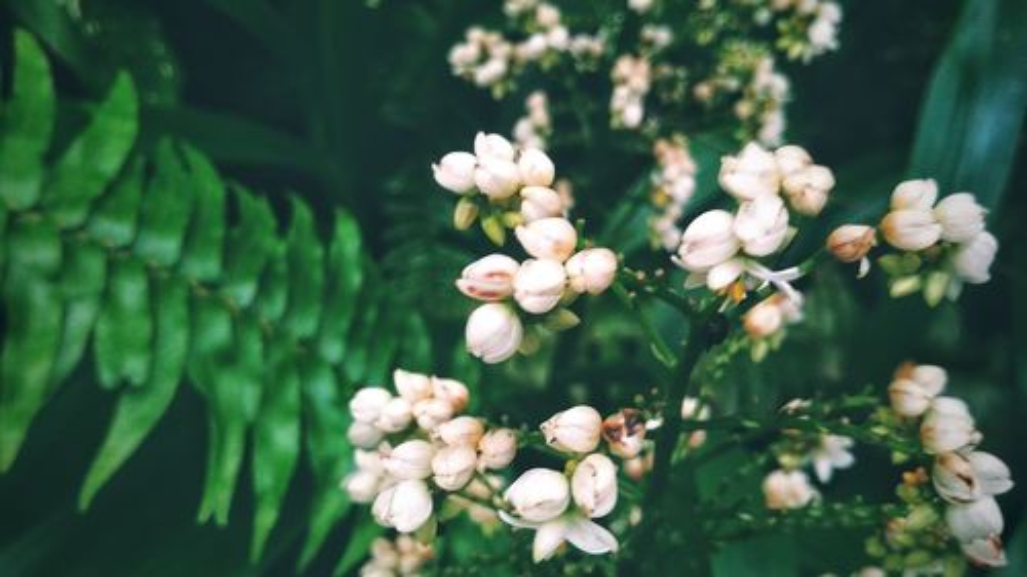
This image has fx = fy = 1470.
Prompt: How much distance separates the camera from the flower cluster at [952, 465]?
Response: 17.0 cm

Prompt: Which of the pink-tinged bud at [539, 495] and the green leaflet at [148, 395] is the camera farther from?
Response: The green leaflet

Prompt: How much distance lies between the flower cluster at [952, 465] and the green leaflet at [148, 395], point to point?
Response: 12.9 cm

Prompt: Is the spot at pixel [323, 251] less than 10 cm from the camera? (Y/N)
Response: N

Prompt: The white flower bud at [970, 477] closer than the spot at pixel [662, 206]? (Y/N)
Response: Y

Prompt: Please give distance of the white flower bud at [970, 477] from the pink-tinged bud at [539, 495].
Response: 5.0 cm

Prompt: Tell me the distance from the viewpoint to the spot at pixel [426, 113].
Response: 32.5 cm

